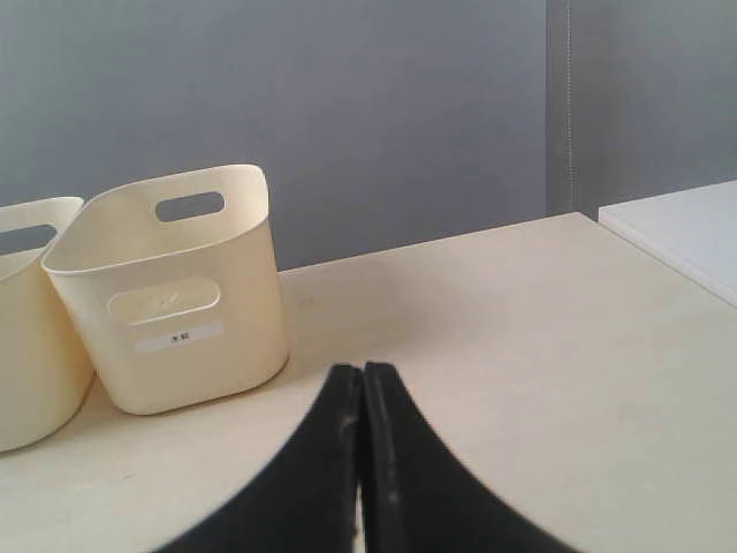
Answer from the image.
Does the surface at column 509, row 521 lie farther from the camera than the surface at column 73, row 290?
[A] Yes
[B] No
Answer: [B]
Does the surface at column 676, row 172 lie farther from the camera than the surface at column 176, row 347?
[A] Yes
[B] No
Answer: [A]
Does the surface at column 372, row 163 lie farther from the camera than the surface at column 503, row 347?
[A] No
[B] Yes
Answer: [B]
In this picture, how far from the camera is the surface at column 305, row 396?
[A] 471 mm
[B] 259 mm
[C] 1557 mm
[D] 856 mm
Answer: [A]
Judging from the image, how far is the surface at column 676, row 172 from the surface at column 503, row 347?
[A] 1160 mm
[B] 571 mm
[C] 4795 mm
[D] 2359 mm
Answer: [B]
